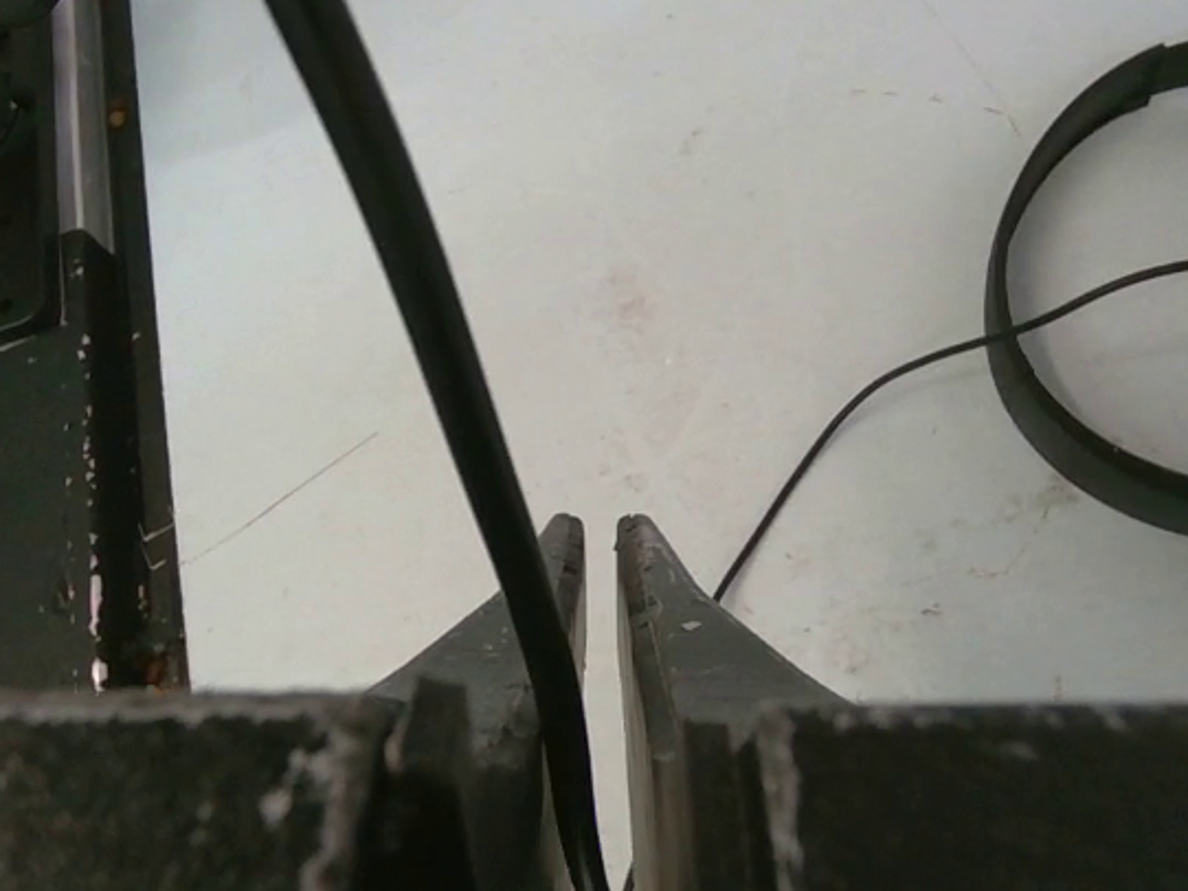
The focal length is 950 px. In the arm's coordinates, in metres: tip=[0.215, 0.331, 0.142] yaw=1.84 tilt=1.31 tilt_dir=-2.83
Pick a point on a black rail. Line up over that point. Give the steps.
Black rail: at (14, 466)
Going straight down, the gripper lands at: (595, 536)
Gap right in the picture ~ -0.230 m
Gap up in the picture ~ 0.078 m
Picture right, in the arm's axes = (cos(yaw), sin(yaw)) = (cos(1.84), sin(1.84)) = (-0.266, 0.964)
Picture up, in the arm's axes = (-sin(yaw), cos(yaw)) = (-0.964, -0.266)
Move = gap right * picture right + gap up * picture up = -0.230 * (-0.266, 0.964) + 0.078 * (-0.964, -0.266) = (-0.014, -0.242) m
Target = tip + move = (0.215, 0.331) + (-0.014, -0.242) = (0.201, 0.089) m
Distance to move = sqrt((-0.014)**2 + (-0.242)**2) = 0.242 m
Lined up to begin with (within 0.02 m)? 0.242 >= 0.02, so no
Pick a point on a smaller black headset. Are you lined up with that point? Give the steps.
Smaller black headset: at (1178, 334)
Going straight down, the gripper lands at: (595, 536)
Gap right in the picture ~ 0.156 m
Gap up in the picture ~ 0.096 m
Picture right, in the arm's axes = (cos(yaw), sin(yaw)) = (cos(1.84), sin(1.84)) = (-0.266, 0.964)
Picture up, in the arm's axes = (-sin(yaw), cos(yaw)) = (-0.964, -0.266)
Move = gap right * picture right + gap up * picture up = 0.156 * (-0.266, 0.964) + 0.096 * (-0.964, -0.266) = (-0.134, 0.125) m
Target = tip + move = (0.215, 0.331) + (-0.134, 0.125) = (0.081, 0.456) m
Distance to move = sqrt((-0.134)**2 + 0.125**2) = 0.183 m
Lined up (within 0.02 m)? 0.183 >= 0.02, so no
